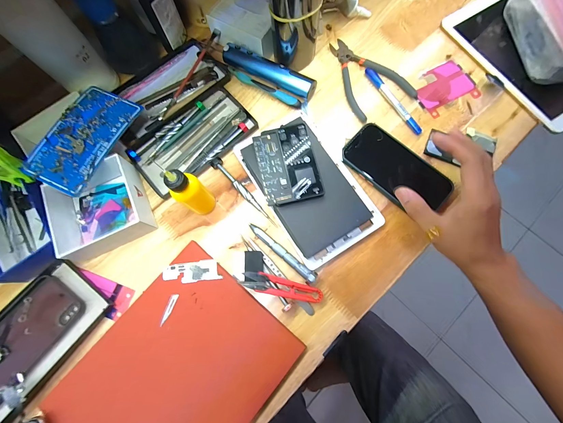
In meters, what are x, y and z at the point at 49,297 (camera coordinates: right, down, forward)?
(-0.287, 0.107, 0.304)

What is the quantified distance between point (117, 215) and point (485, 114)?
1.789 feet

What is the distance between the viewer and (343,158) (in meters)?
0.346

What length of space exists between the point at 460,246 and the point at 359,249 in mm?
109

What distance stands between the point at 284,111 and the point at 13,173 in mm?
353

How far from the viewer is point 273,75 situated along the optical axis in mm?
373

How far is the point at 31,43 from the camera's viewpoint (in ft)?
0.935

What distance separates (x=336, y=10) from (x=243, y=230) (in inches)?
15.91

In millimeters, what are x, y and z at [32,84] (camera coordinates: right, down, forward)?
(-383, -195, 378)

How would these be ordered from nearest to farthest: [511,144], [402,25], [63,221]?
[63,221]
[511,144]
[402,25]

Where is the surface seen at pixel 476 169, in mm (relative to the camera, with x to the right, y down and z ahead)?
(198, -42, 249)

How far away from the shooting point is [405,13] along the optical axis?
1.349 ft

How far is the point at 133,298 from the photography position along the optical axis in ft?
1.023

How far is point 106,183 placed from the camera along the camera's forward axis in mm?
353

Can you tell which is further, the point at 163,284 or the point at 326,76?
the point at 326,76

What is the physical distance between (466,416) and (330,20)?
0.684 metres

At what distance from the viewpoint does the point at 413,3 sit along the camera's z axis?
0.416 m

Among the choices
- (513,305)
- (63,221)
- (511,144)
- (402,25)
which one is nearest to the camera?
(513,305)

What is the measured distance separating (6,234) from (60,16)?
281 millimetres

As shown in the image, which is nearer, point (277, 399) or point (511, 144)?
point (277, 399)

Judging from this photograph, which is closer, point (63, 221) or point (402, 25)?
point (63, 221)

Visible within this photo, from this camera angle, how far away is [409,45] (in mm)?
397

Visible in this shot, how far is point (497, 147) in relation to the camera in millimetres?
350
